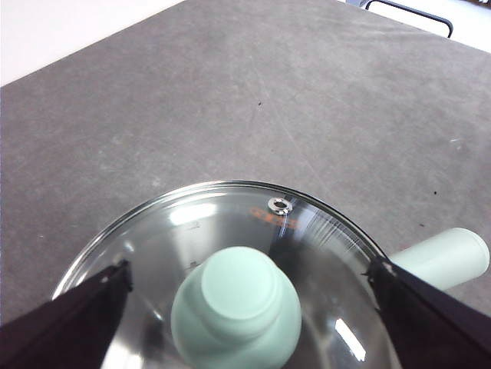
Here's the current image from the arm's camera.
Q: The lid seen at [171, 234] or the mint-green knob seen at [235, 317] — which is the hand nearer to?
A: Of the lid seen at [171, 234] and the mint-green knob seen at [235, 317], the manipulator's fingertips sit nearer to the mint-green knob.
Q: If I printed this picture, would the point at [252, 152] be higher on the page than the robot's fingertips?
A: Yes.
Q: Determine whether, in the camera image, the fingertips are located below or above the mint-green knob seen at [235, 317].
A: In the camera image, the fingertips are above the mint-green knob seen at [235, 317].
